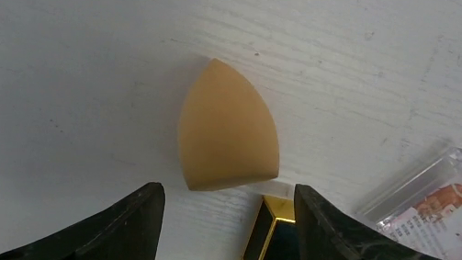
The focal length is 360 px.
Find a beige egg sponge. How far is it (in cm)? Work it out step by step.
Location: (227, 136)
Edges: (213, 59), (235, 186)
Apparent size = √((235 - 213)² + (186 - 59)²) = 129 px
Physical size ≈ 5.4 cm
Depth = focal length × physical size / apparent size = 360 × 5.4 / 129 = 15.1 cm
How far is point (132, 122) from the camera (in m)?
0.158
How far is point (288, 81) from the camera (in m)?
0.164
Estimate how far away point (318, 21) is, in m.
0.158
